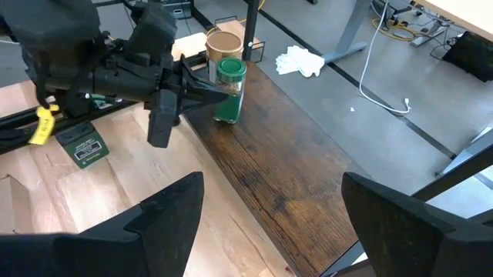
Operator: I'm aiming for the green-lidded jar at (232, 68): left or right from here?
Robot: left
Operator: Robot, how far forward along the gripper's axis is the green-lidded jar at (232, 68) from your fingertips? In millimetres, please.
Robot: 295 mm
